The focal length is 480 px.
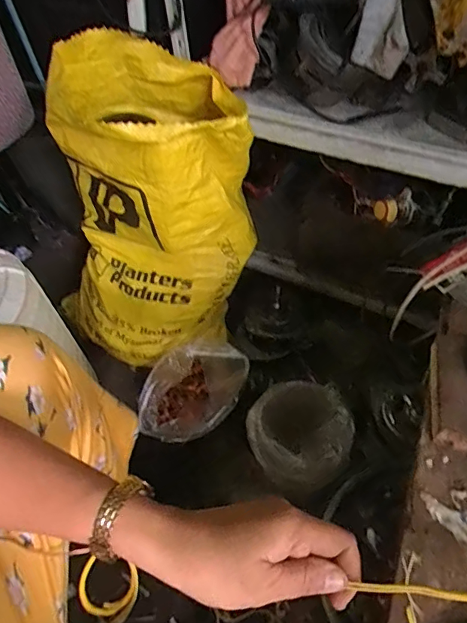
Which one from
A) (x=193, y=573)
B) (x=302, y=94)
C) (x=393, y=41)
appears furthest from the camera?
(x=302, y=94)

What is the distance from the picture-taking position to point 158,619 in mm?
714

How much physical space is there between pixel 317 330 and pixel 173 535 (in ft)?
2.213

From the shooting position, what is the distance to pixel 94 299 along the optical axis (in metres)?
0.880

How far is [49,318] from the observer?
707mm

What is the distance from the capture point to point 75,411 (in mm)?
474

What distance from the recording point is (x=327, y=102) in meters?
0.728

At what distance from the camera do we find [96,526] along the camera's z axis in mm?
301

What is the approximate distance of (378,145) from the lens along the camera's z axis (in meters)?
0.713

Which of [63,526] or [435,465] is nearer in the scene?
[63,526]

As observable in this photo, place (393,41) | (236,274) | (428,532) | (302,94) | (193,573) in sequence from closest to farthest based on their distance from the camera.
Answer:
1. (193,573)
2. (428,532)
3. (393,41)
4. (302,94)
5. (236,274)

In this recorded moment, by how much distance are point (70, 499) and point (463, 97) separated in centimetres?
73.9

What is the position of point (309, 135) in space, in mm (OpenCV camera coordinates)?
(122, -283, 765)

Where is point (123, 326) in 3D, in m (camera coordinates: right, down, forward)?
(-0.198, 0.028, 0.858)

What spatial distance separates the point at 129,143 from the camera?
57.6 centimetres

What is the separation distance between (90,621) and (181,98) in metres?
0.822

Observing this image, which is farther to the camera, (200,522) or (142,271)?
(142,271)

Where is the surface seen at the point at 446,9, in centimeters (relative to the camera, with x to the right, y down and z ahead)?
(27.3, -38.6, 60.9)

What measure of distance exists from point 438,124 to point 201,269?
425mm

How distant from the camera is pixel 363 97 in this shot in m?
0.754

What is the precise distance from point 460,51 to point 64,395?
691mm

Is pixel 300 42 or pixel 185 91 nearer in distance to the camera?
pixel 300 42

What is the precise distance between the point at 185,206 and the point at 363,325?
0.438 metres
